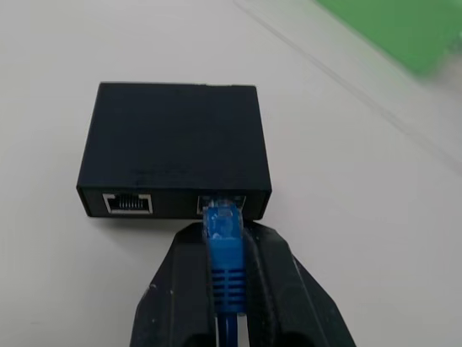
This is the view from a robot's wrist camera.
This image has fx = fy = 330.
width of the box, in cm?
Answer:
Best guess: 5.2 centimeters.
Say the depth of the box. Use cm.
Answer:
That's 9.6 centimeters.
